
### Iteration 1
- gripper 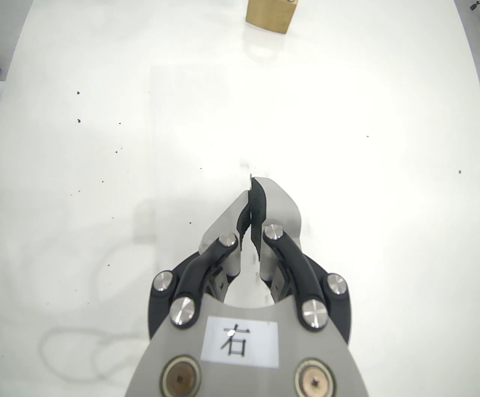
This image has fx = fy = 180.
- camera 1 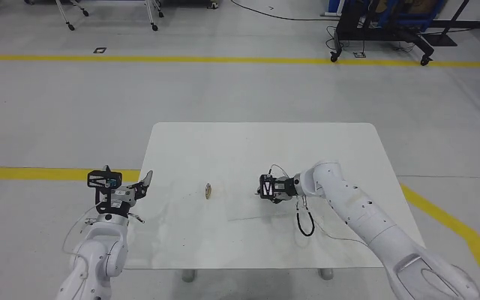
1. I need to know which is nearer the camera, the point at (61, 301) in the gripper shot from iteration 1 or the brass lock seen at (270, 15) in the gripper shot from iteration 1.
the point at (61, 301) in the gripper shot from iteration 1

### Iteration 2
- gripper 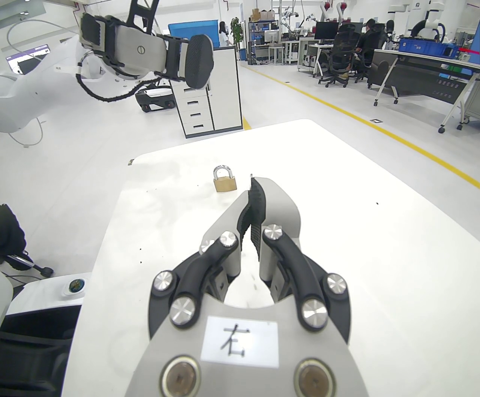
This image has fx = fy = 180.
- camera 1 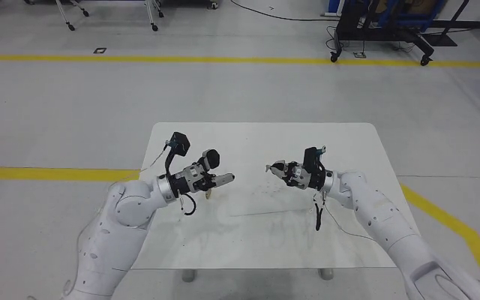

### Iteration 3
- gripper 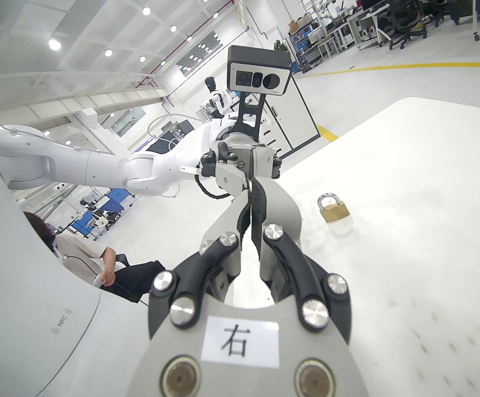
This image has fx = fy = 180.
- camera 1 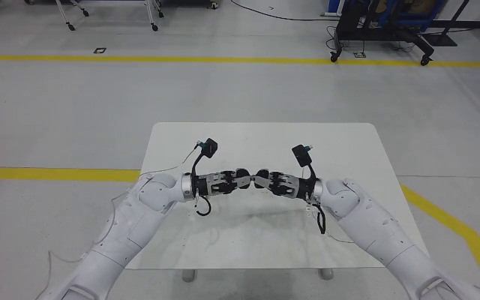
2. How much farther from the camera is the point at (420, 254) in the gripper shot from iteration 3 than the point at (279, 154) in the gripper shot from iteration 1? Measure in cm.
4.3 cm
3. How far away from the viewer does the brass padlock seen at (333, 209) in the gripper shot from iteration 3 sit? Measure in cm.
~32.0 cm
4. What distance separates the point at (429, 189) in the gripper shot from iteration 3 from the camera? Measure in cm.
~25.9 cm
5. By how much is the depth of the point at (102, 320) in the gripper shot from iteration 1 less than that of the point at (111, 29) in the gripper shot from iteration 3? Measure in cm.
334.5 cm
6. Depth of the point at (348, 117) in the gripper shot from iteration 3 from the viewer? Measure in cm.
~215.2 cm
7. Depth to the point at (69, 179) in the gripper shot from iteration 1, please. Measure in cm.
~14.7 cm
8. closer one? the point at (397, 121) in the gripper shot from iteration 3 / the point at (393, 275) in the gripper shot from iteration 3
the point at (393, 275) in the gripper shot from iteration 3
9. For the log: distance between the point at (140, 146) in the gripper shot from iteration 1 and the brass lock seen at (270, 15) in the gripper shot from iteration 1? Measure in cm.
~17.7 cm
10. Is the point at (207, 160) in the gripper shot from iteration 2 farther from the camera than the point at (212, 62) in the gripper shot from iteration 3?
no
